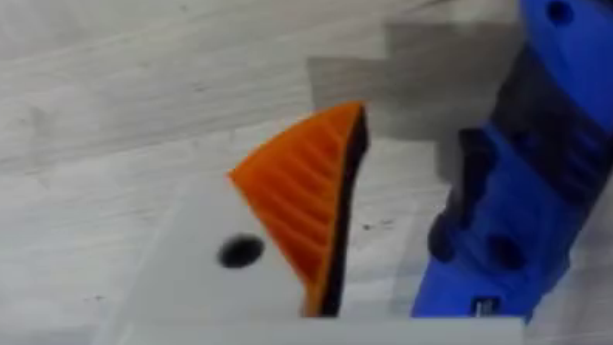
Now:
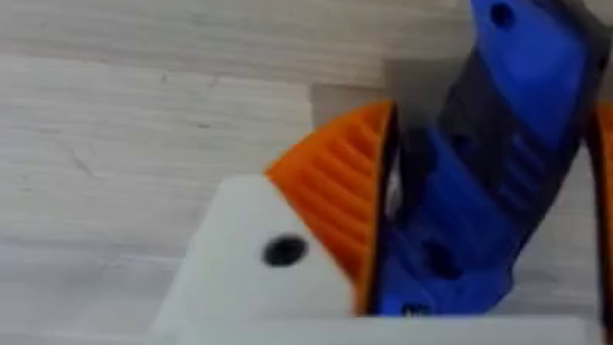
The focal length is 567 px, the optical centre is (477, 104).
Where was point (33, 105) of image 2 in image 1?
[127, 197]
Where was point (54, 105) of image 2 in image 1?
[140, 193]
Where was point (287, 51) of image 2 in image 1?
[276, 92]
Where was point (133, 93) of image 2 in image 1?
[186, 166]
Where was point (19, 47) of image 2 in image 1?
[100, 154]
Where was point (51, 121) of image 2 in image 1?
[144, 206]
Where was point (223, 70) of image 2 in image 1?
[238, 125]
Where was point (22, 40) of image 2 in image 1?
[100, 148]
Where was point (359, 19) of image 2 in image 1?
[317, 44]
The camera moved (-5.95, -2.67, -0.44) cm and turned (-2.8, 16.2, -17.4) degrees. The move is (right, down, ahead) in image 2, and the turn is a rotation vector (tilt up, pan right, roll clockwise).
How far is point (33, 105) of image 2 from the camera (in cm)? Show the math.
Match in image 1: (127, 197)
Lens distortion: small
Without the rotation = (127, 197) rotated by (2.8, -16.2, 17.4) degrees = (-159, 24)
Parallax in x = -159 − 33 = -192 px
Pixels from centre = -159 − 477 = -636 px
Depth = (focal length × move right − pixels from centre × move ahead) ÷ parallax = (567 × (-5.95) − (-636) × (-0.44)) ÷ (-192) = (-3373.65 − 279.84) ÷ (-192) = -3653.49 ÷ (-192) = 19.0 cm
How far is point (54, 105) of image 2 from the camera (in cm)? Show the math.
Match in image 1: (140, 193)
Lens distortion: small
Without the rotation = (140, 193) rotated by (2.8, -16.2, 17.4) degrees = (-137, 24)
Parallax in x = -137 − 54 = -191 px
Pixels from centre = -137 − 477 = -614 px
Depth = (focal length × move right − pixels from centre × move ahead) ÷ parallax = (567 × (-5.95) − (-614) × (-0.44)) ÷ (-191) = (-3373.65 − 270.16) ÷ (-191) = -3643.81 ÷ (-191) = 19.1 cm
